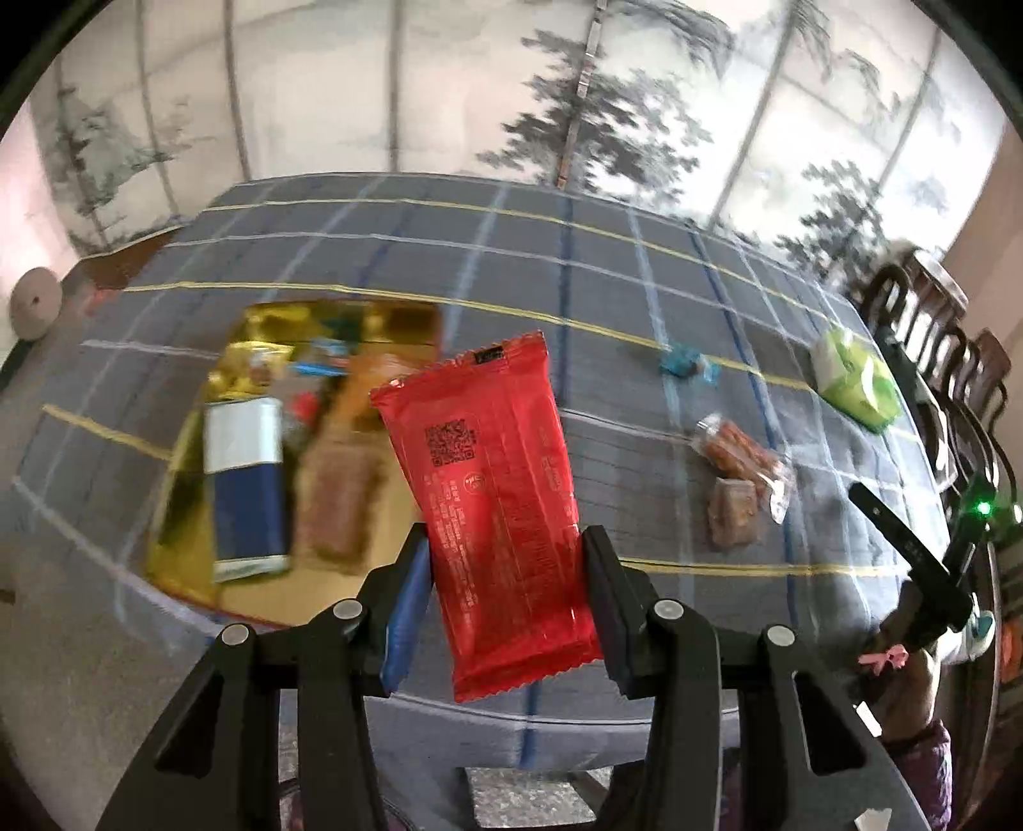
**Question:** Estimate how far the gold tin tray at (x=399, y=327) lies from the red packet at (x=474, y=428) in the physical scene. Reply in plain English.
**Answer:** The estimated distance from the gold tin tray at (x=399, y=327) to the red packet at (x=474, y=428) is 22.1 cm.

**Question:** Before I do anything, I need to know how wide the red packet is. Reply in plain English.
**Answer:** The real-world width of the red packet is close to 4.3 cm.

